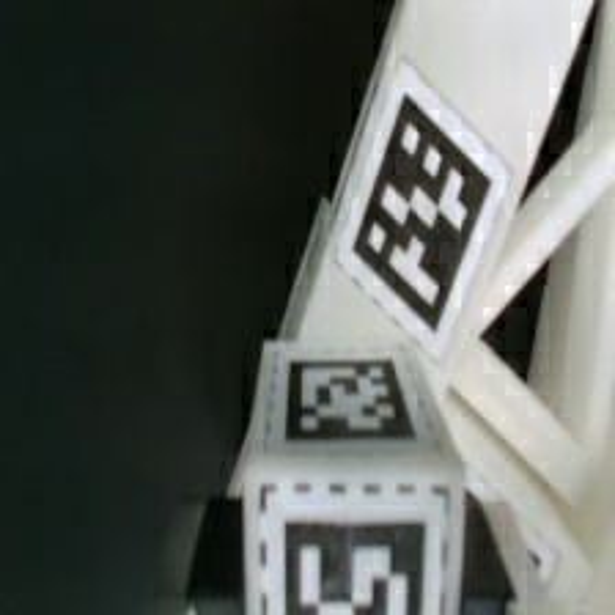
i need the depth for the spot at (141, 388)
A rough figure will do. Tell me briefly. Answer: Somewhere near 0.21 metres.
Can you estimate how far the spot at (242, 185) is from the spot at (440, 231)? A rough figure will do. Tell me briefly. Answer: 0.11 metres or so.
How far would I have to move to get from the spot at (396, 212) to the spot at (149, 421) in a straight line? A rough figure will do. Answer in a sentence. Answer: The distance is about 0.16 metres.
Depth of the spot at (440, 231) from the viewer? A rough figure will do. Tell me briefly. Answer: Roughly 0.09 metres from the viewpoint.
